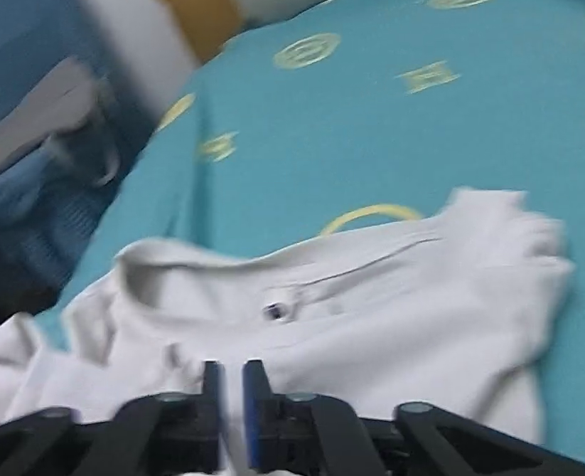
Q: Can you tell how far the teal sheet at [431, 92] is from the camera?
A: 0.408 m
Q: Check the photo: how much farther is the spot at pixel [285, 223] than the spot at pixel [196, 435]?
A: 0.265 m
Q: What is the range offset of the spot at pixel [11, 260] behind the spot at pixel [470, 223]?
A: 0.615 m
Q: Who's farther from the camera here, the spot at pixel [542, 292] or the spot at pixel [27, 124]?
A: the spot at pixel [27, 124]
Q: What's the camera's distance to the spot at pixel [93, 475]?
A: 0.065 m
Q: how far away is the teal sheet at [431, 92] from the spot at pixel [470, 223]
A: 0.229 m
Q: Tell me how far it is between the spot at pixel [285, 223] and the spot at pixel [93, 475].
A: 0.291 m
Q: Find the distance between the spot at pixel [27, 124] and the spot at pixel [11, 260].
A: 0.243 m
